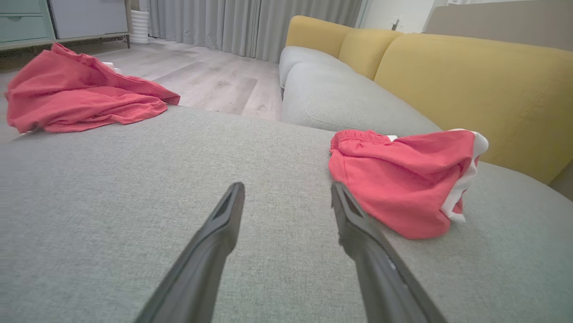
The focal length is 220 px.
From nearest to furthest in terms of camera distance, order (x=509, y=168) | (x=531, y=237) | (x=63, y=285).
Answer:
(x=63, y=285), (x=531, y=237), (x=509, y=168)

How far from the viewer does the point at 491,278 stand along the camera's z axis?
211 millimetres

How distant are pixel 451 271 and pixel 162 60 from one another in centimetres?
276.2

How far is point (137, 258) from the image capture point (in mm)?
166

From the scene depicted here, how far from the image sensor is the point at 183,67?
214.5 cm

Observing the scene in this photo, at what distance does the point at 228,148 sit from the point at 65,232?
190mm

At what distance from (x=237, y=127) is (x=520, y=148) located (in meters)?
0.82

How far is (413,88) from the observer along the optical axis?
1.09 meters

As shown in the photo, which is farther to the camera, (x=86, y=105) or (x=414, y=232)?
(x=86, y=105)

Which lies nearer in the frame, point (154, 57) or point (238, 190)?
point (238, 190)

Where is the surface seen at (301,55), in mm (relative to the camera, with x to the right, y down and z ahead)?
(121, -951, 1783)

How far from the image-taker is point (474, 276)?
209mm

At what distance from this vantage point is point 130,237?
178 mm

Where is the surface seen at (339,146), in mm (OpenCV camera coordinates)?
(73, -36, 309)

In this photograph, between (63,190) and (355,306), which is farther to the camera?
(63,190)

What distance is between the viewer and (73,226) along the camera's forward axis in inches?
6.92

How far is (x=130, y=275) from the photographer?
0.514 feet

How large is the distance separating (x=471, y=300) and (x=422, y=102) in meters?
1.03

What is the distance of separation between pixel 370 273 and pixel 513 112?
34.05 inches

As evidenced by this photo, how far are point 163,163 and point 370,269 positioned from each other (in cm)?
26.1

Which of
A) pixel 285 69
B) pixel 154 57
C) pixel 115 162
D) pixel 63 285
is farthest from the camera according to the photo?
pixel 154 57

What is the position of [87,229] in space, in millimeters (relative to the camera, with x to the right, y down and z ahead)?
(-167, 49, 176)

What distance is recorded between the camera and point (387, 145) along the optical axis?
0.908 feet
